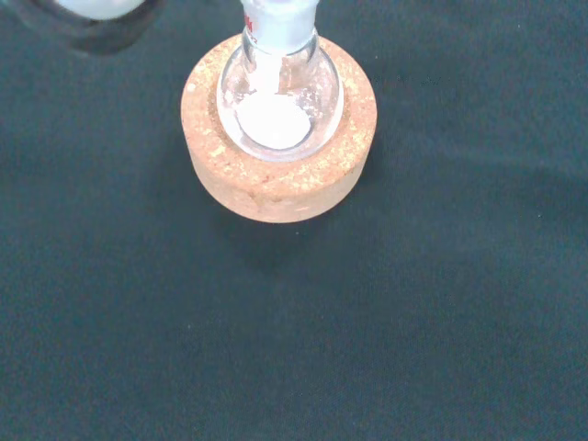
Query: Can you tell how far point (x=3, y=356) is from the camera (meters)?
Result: ~0.211 m.
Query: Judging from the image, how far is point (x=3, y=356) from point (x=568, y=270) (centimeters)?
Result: ~22.6 cm.
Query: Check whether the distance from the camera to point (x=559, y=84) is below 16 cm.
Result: No.
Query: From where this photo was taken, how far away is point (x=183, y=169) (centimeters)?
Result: ~24.4 cm.
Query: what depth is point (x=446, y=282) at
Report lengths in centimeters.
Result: ~23.2 cm.
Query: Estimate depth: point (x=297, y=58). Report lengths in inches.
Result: ~7.5 in.
